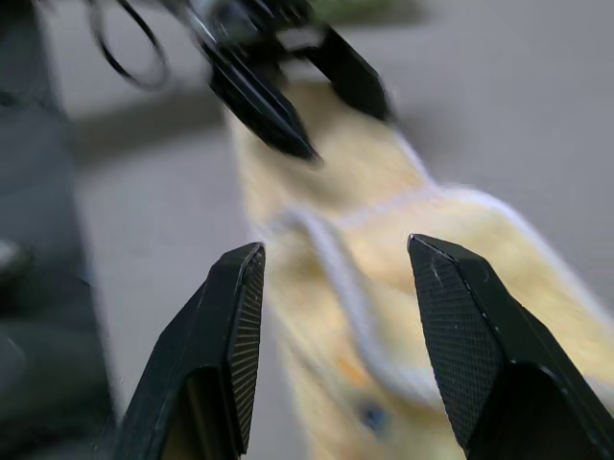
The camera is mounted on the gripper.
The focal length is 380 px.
Let me check the distance from the surface at column 313, row 150 to the surface at column 567, row 309. (in cm) A rough figure will do.

~14 cm

Please report the distance between the lens and the surface at column 292, row 173. (in cm) A rough figure will do.

~23 cm

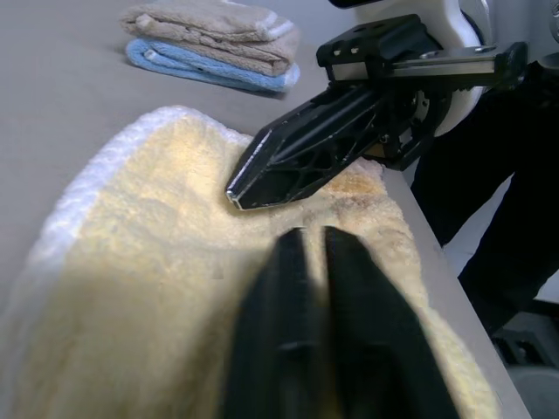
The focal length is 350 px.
Let me check the distance from the surface at column 391, row 115 to the surface at column 62, row 360. (in cm) A rough figure will do.

~14 cm

Please report the distance between the lens and the surface at column 51, row 154. (in cm) A rough figure will do.

~19 cm

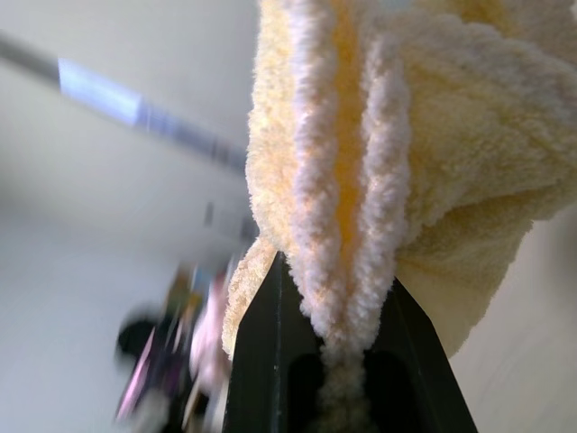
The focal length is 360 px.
Let me check the distance from the surface at column 359, row 22 to the surface at column 442, row 29. (in cm) A rough figure will do.

~2 cm

Please report the distance between the lens and the surface at column 442, row 29. (in cm) A rough figure will do.

~7 cm

